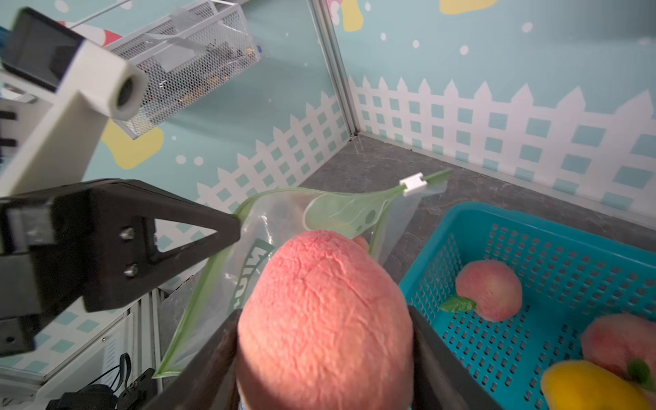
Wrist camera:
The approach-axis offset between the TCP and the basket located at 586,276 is 13.3 cm.
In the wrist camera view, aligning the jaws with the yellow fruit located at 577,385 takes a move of 23.5 cm to the right and 15.2 cm down.
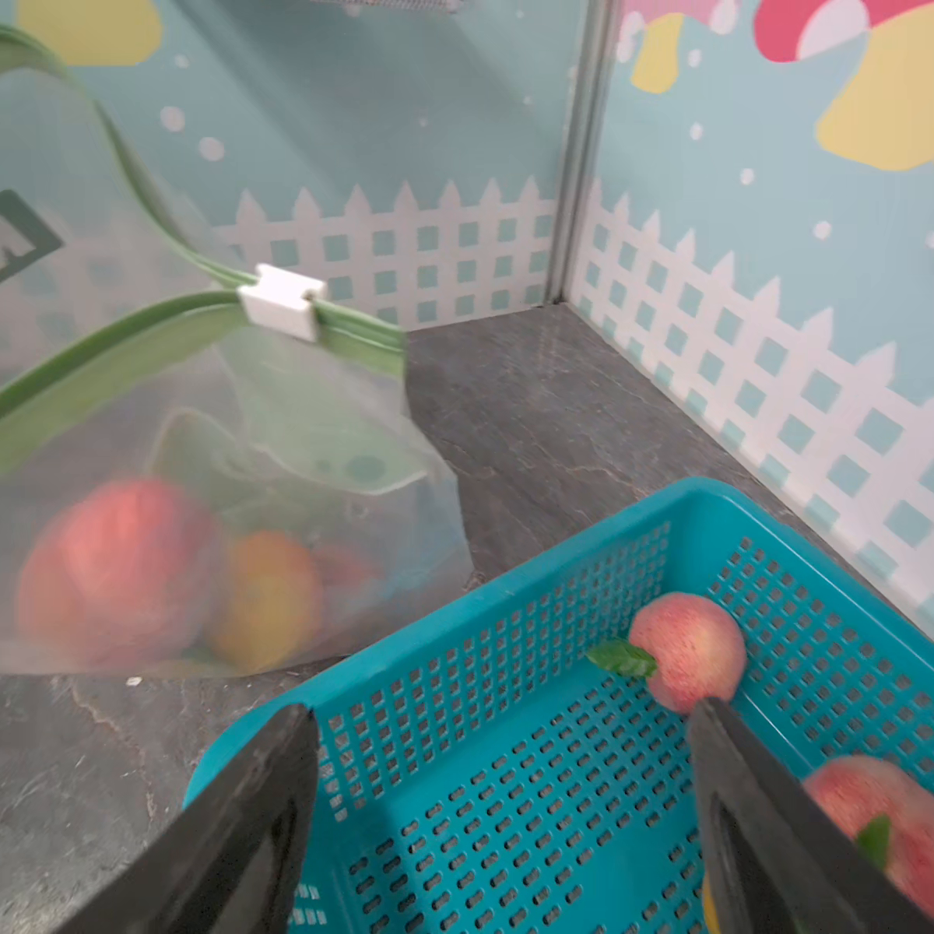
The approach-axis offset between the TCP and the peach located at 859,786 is 11.2 cm.
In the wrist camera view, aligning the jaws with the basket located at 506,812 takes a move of 0.3 cm to the right and 22.7 cm down.
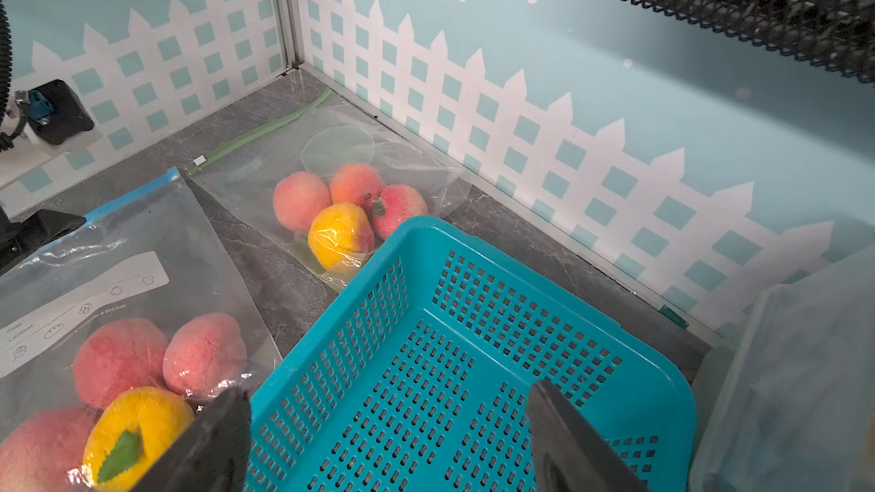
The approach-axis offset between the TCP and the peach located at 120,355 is 19.5 cm.
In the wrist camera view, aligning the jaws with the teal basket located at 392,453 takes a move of 0.4 cm to the right and 26.7 cm down.
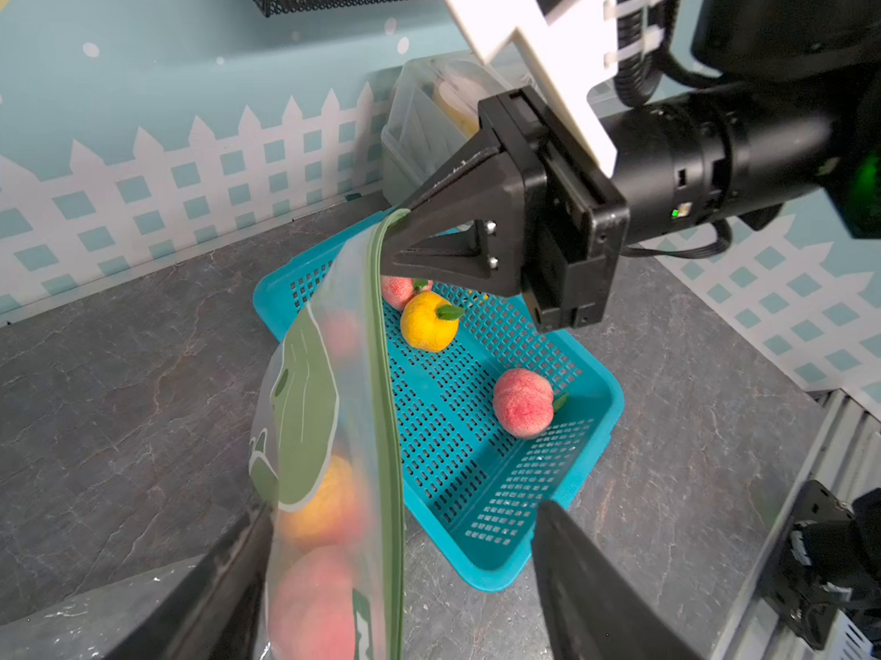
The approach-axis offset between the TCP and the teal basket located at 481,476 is 25.2 cm.
